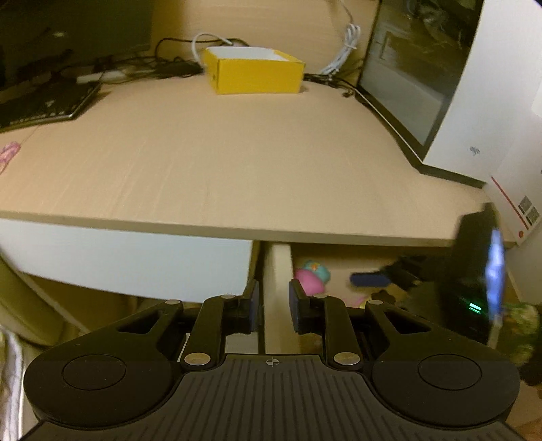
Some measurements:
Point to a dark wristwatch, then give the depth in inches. The camera can't see the dark wristwatch from here.
